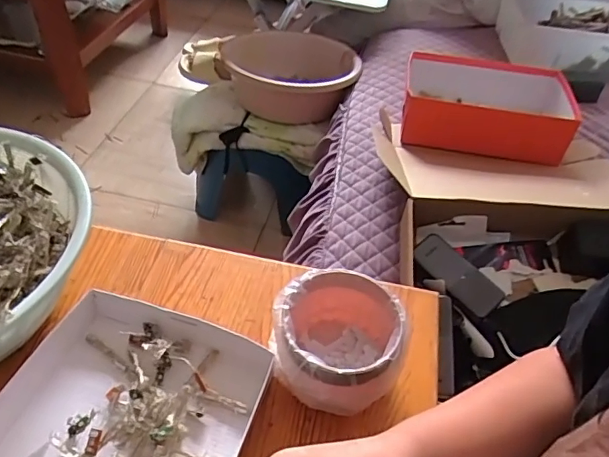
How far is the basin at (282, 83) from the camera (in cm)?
124.6
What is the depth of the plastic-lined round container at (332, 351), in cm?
49.5
